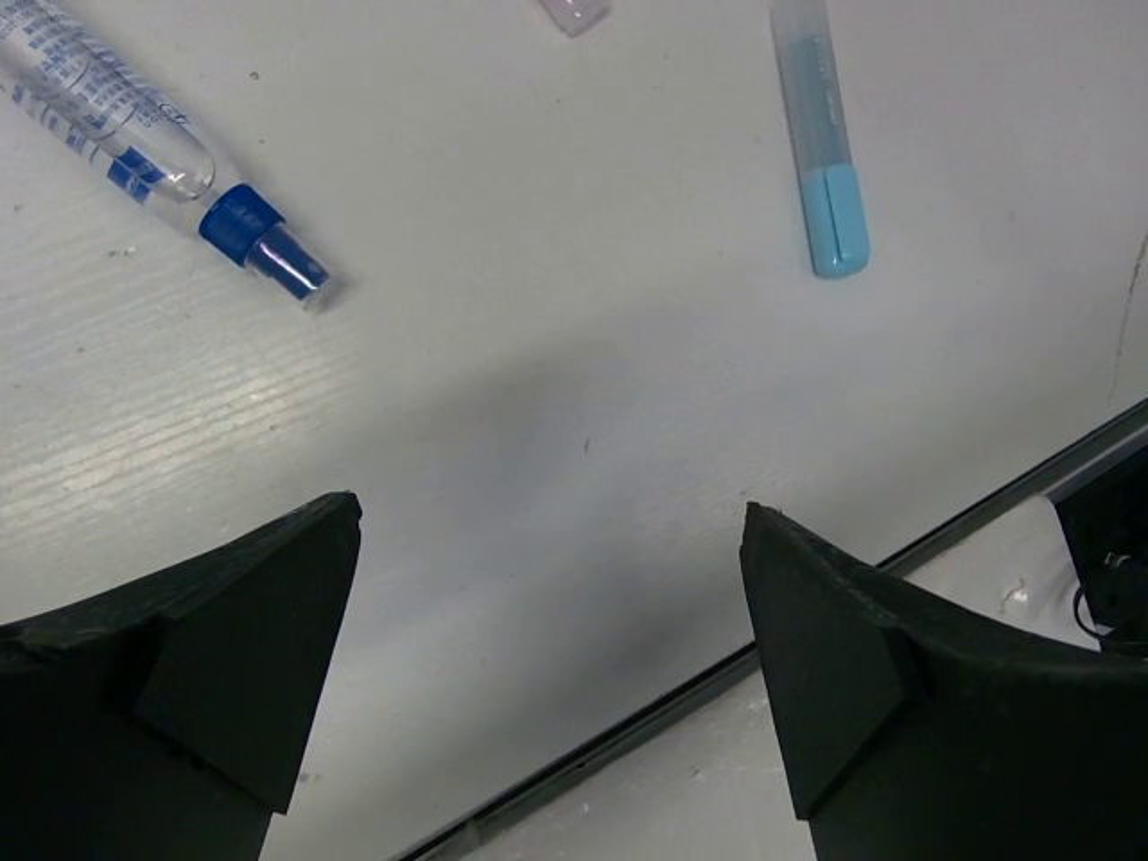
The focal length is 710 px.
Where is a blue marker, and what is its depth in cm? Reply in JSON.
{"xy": [827, 174], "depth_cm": 29.7}
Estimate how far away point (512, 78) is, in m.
0.268
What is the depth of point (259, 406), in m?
0.246
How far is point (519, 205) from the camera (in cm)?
27.0
